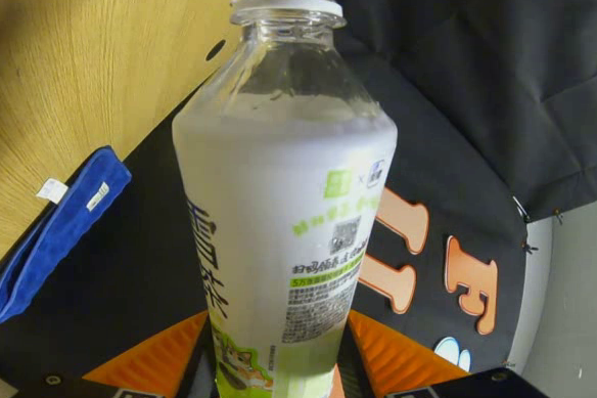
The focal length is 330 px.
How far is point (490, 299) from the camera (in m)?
0.777
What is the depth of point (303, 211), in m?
0.067
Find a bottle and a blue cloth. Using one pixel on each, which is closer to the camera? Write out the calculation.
Bottle: at (285, 136), depth ~ 6.2 cm
Blue cloth: at (12, 284), depth ~ 29.4 cm
Compare the depths: 6.2 < 29.4
Closer to the camera: bottle
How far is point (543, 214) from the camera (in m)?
1.099
